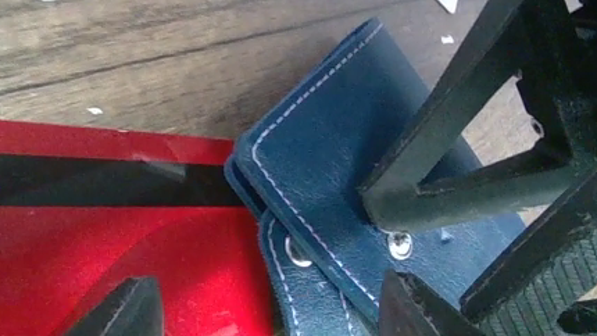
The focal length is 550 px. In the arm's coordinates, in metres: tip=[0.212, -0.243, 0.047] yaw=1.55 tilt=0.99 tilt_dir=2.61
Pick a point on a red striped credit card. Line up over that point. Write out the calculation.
Red striped credit card: at (56, 259)
Going straight down, the gripper lands at: (172, 313)
Offset right in the picture ≈ -0.027 m
Offset up in the picture ≈ 0.010 m
Picture right, in the arm's axes = (cos(yaw), sin(yaw)) = (cos(1.55), sin(1.55)) = (0.021, 1.000)
Picture up, in the arm's axes = (-sin(yaw), cos(yaw)) = (-1.000, 0.021)
Move = offset right · picture right + offset up · picture up = -0.027 · (0.021, 1.000) + 0.010 · (-1.000, 0.021) = (-0.011, -0.027) m
Target = tip + move = (0.212, -0.243) + (-0.011, -0.027) = (0.201, -0.270) m
Distance to move = √((-0.011)² + (-0.027)²) = 0.029 m
Lined up already (within 0.02 m)? 0.029 ≥ 0.02, so no
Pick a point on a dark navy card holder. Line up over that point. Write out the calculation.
Dark navy card holder: at (353, 149)
Going straight down, the gripper lands at: (172, 313)
Offset right in the picture ≈ 0.044 m
Offset up in the picture ≈ 0.043 m
Picture right, in the arm's axes = (cos(yaw), sin(yaw)) = (cos(1.55), sin(1.55)) = (0.021, 1.000)
Picture up, in the arm's axes = (-sin(yaw), cos(yaw)) = (-1.000, 0.021)
Move = offset right · picture right + offset up · picture up = 0.044 · (0.021, 1.000) + 0.043 · (-1.000, 0.021) = (-0.042, 0.045) m
Target = tip + move = (0.212, -0.243) + (-0.042, 0.045) = (0.170, -0.198) m
Distance to move = √((-0.042)² + 0.045²) = 0.062 m
Lined up already (within 0.02 m)? 0.062 ≥ 0.02, so no
